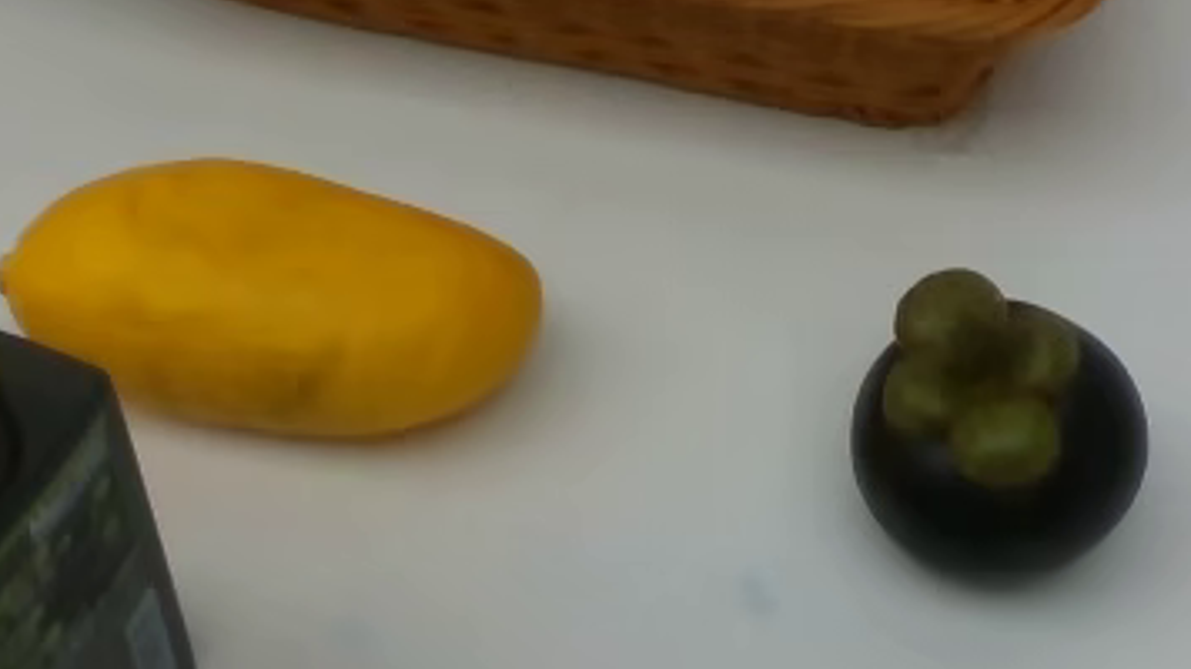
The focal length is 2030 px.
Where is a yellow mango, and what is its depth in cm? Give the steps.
Position in the image: (242, 292)
Endpoints: (20, 241), (517, 365)
Apparent span = √((517 − 20)² + (365 − 241)²) = 512 px
True span ≈ 11.7 cm
Distance = focal length × true span ÷ apparent span = 2030 × 11.7 ÷ 512 = 46.4 cm
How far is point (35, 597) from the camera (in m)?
0.353
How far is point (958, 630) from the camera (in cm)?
45.3
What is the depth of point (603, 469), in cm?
48.2
